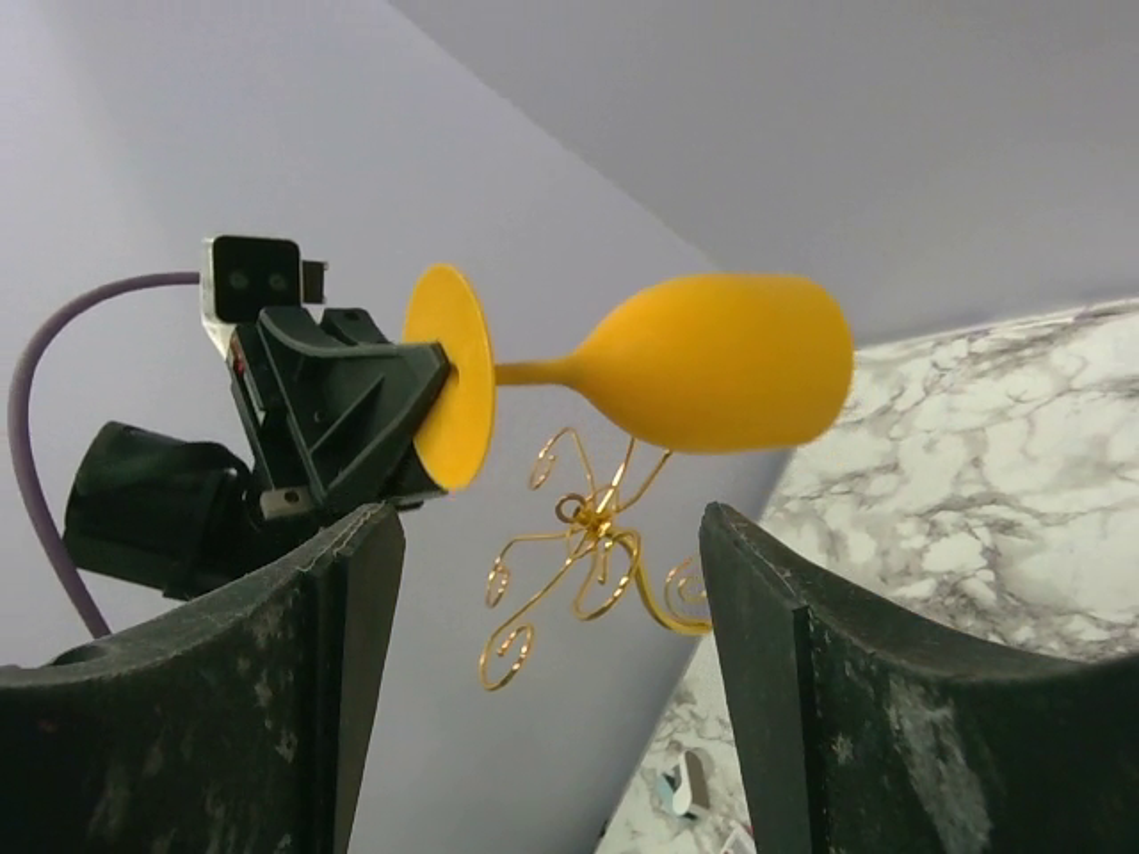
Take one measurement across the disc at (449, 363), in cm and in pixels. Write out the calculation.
Physical span ~ 7.3 cm
Opposite edges: (441, 265), (461, 488)
Span in the image = sqrt((461 - 441)**2 + (488 - 265)**2) = 224 px
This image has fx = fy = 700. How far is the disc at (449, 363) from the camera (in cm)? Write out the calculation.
Depth = focal length * physical span / span in the image = 700 * 7.3 / 224 = 22.8 cm
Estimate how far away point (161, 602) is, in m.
0.642
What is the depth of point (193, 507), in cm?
33.8
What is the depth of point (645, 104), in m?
0.699
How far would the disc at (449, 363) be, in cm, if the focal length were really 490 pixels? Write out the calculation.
Depth = focal length * physical span / span in the image = 490 * 7.3 / 224 = 16.0 cm
